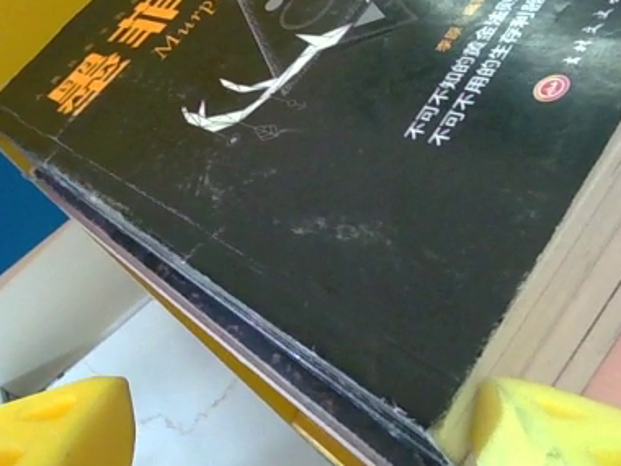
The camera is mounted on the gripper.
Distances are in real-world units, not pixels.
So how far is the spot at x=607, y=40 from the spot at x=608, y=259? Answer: 3.7 cm.
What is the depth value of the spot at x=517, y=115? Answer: 10.9 cm.
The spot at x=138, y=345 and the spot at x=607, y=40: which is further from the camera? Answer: The spot at x=138, y=345.
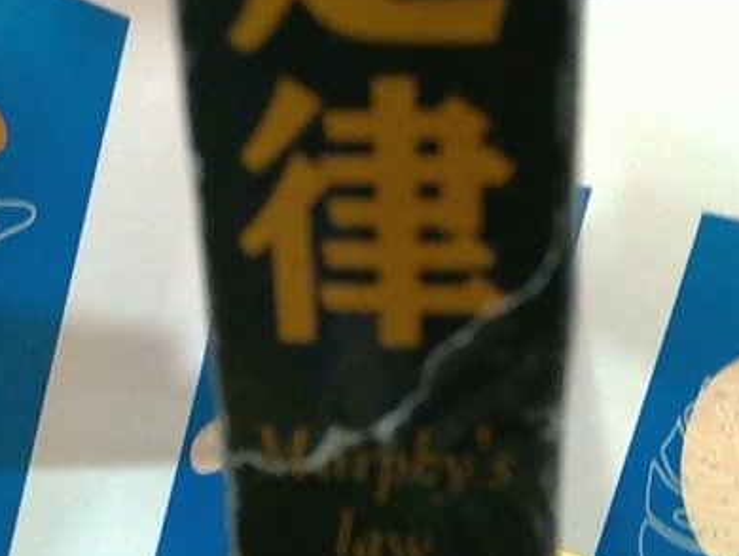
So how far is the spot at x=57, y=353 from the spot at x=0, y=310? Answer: 5.1 cm.
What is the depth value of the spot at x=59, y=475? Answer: 54.4 cm.
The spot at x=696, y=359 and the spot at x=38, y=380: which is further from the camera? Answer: The spot at x=696, y=359.
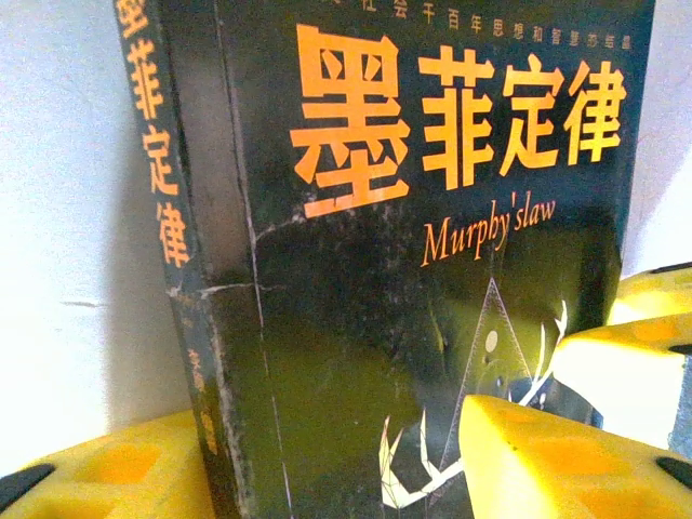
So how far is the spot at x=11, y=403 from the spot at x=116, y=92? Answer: 5.2 cm.
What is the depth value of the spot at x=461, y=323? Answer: 10.7 cm.
